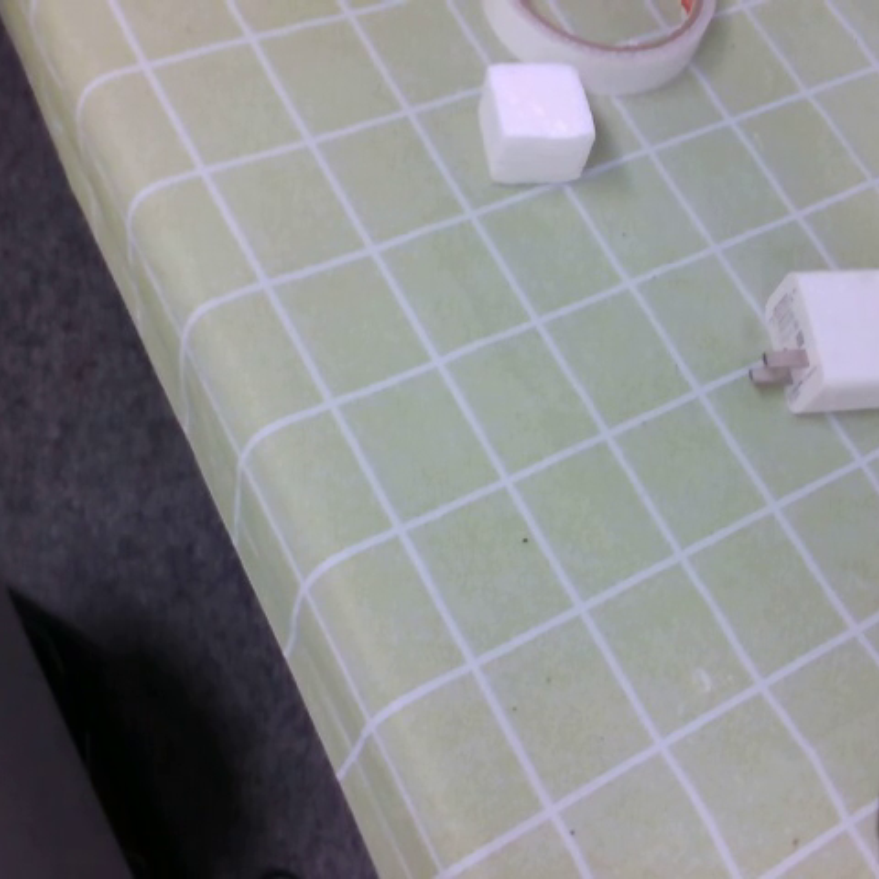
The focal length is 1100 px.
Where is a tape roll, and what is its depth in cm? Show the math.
Location: (647, 65)
Endpoints: (508, 47), (696, 47)
Apparent span = 696 - 508 = 188 px
Physical span ≈ 7.2 cm
Depth = focal length · physical span / apparent span = 1100 · 7.2 / 188 = 42.1 cm
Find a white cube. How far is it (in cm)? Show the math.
Location: (531, 110)
Endpoints: (537, 65), (537, 182)
Apparent span = 182 - 65 = 117 px
Physical span ≈ 4.0 cm
Depth = focal length · physical span / apparent span = 1100 · 4.0 / 117 = 37.6 cm
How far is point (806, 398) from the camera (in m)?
0.37
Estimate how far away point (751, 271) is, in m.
0.41
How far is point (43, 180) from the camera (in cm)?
94.5
